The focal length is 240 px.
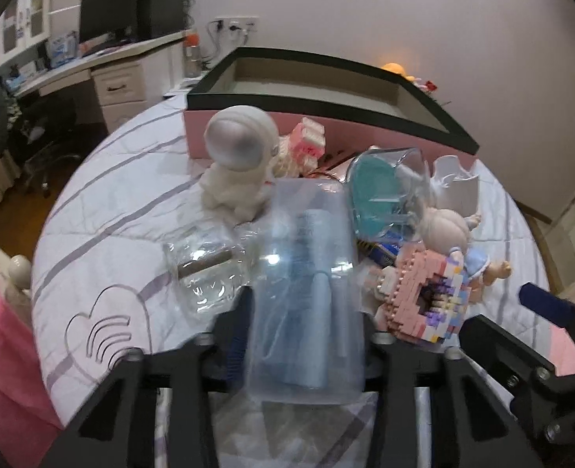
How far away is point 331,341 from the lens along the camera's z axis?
0.075 metres

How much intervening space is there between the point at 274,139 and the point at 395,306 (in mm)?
120

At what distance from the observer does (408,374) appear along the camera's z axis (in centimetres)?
5.8

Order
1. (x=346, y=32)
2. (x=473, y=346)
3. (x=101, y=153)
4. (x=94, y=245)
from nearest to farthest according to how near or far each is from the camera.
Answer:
(x=473, y=346) < (x=94, y=245) < (x=101, y=153) < (x=346, y=32)

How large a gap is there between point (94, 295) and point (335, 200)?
0.148 meters

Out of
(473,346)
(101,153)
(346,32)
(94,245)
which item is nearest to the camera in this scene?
(473,346)

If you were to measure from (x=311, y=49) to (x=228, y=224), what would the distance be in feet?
4.372

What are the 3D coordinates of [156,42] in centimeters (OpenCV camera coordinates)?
(-58.1, -83.4, 69.0)

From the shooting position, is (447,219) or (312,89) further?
(312,89)

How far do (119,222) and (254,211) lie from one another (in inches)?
3.93

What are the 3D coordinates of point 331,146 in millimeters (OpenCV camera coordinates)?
(37, -74, 194)

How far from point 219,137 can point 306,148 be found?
0.057 m

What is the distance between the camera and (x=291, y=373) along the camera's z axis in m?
0.068

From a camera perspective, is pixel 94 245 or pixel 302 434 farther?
pixel 94 245

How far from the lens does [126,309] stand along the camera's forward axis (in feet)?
0.356

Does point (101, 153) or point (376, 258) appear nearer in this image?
point (376, 258)

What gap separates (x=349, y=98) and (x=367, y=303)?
1.047 ft

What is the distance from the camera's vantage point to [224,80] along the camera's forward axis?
0.839 feet

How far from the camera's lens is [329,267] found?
0.093m

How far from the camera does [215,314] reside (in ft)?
0.385

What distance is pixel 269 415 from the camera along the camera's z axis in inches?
3.51

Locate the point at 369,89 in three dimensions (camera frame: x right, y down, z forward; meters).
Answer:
(0.140, -0.248, 0.346)

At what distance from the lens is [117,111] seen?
0.833 metres
